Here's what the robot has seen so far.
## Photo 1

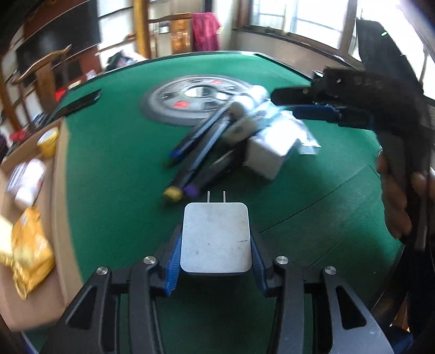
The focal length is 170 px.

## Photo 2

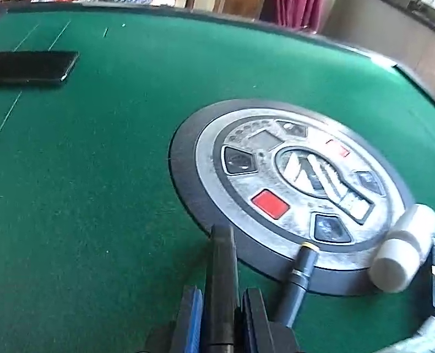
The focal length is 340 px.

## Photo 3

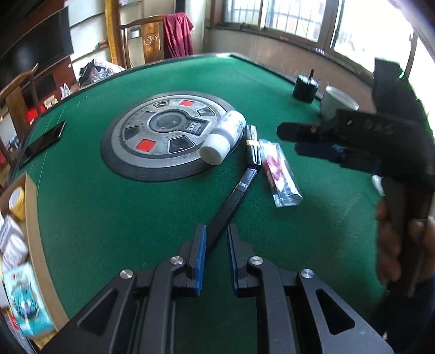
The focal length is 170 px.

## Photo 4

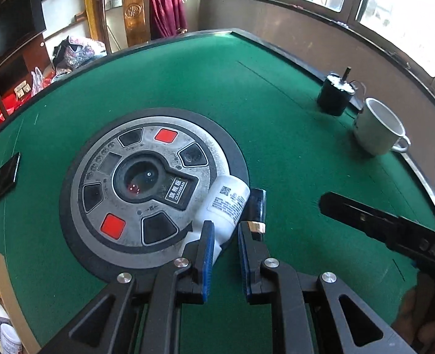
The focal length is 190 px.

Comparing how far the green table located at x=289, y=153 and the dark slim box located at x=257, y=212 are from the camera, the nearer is the dark slim box.
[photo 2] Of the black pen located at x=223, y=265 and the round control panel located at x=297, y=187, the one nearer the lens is the black pen.
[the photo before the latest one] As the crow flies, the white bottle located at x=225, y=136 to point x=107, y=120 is 23.7 cm.
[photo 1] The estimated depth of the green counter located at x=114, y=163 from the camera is 17.2 cm.
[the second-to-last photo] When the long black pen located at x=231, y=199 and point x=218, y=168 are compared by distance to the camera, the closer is the long black pen located at x=231, y=199.
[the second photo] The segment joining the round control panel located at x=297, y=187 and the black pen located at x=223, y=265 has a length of 14.5 cm.
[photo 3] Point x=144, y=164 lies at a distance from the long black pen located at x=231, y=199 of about 11.5 cm.
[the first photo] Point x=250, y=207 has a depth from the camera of 14.6 cm.
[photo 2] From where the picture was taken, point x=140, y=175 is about 23.4 cm away.
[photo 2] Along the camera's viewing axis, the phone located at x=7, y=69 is 29.7 cm out.
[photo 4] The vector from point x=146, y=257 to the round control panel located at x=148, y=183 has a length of 7.7 cm.
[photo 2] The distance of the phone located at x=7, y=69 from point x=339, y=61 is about 51.8 cm.
